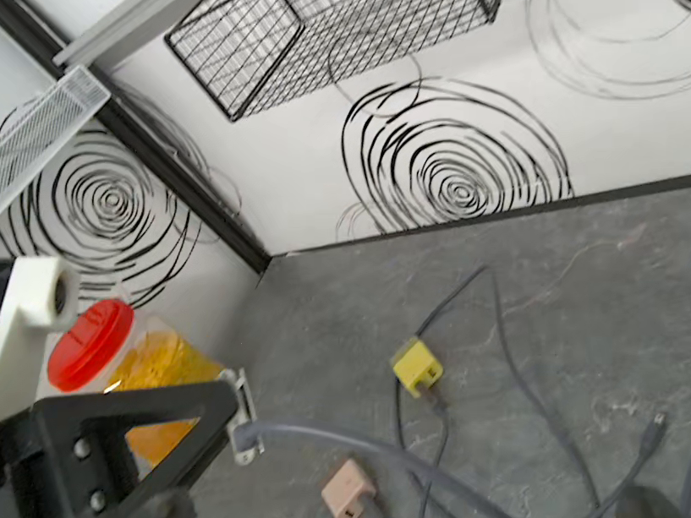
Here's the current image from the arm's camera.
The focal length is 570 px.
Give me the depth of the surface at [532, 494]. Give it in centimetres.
46.6 centimetres
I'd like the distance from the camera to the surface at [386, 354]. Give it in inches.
26.5 inches
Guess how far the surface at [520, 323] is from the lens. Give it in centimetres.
57.3 centimetres
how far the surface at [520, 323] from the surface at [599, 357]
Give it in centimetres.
9.3 centimetres
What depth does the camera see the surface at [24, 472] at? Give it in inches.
9.8 inches
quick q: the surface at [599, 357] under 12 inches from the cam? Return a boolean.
False
